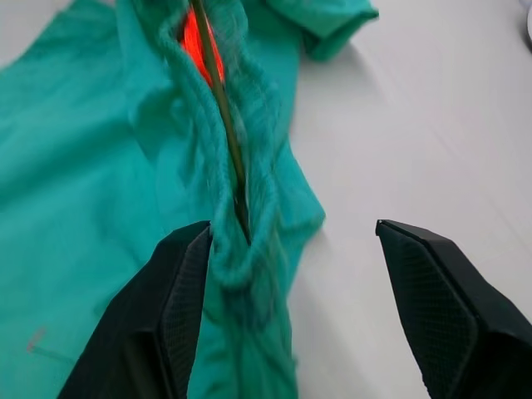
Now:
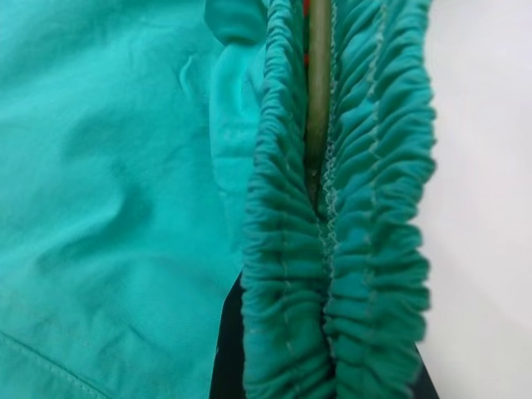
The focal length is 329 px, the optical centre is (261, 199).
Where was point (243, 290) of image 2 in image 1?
on the gripper
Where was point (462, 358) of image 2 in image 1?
out of view
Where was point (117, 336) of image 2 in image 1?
out of view
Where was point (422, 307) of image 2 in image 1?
on the gripper
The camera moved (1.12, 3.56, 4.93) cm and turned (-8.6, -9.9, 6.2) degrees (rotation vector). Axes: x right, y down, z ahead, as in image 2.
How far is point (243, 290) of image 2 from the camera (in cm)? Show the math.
Same point in image 1: it moves with the camera, so can't triangulate
Depth by eye ≈ 6.2 cm
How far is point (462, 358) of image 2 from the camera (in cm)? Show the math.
Same point in image 1: out of view, so can't triangulate
Depth by eye ≈ 13.8 cm
